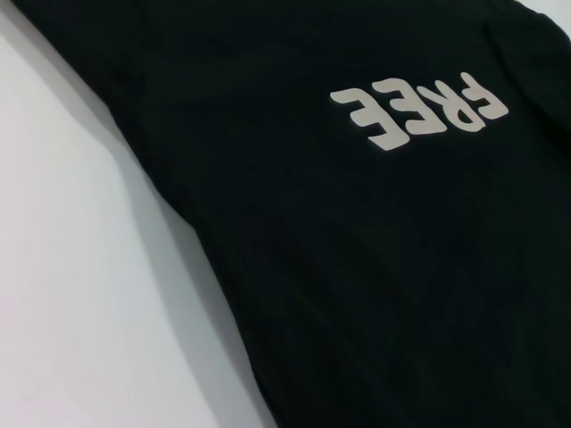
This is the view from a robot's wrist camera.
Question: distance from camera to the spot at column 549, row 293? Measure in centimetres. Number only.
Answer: 29.7

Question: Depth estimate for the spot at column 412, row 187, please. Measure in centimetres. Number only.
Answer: 31.4

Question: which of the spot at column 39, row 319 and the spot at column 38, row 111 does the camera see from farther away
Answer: spot at column 38, row 111

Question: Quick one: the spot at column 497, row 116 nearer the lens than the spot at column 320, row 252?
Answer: No

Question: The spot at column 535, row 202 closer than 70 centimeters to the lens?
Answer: Yes

